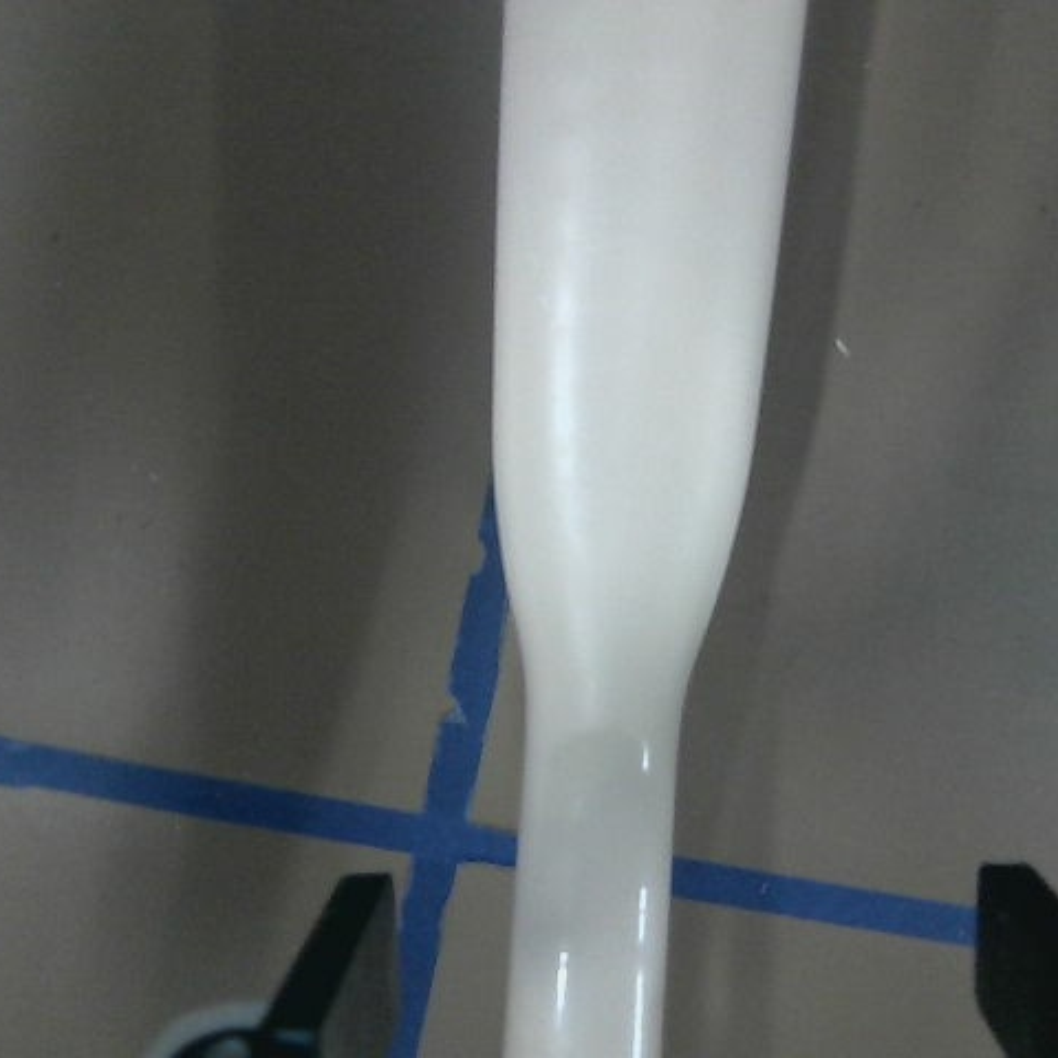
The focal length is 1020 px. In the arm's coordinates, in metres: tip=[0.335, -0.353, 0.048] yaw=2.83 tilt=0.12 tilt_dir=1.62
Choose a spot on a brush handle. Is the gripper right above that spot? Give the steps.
Brush handle: pixel (644, 109)
Spot straight below the gripper: (686, 905)
Offset right in the picture ≈ -0.006 m
Offset up in the picture ≈ 0.116 m
Picture right, in the arm's axes = (cos(yaw), sin(yaw)) = (cos(2.83), sin(2.83)) = (-0.952, 0.307)
Picture up, in the arm's axes = (-sin(yaw), cos(yaw)) = (-0.307, -0.952)
Move = offset right × picture right + offset up × picture up = -0.006 × (-0.952, 0.307) + 0.116 × (-0.307, -0.952) = (-0.030, -0.112) m
Target = tip + move = (0.335, -0.353) + (-0.030, -0.112) = (0.305, -0.465) m
Distance to move = √((-0.030)² + (-0.112)²) = 0.116 m
Lined up (within 0.02 m)? 0.116 ≥ 0.02, so no
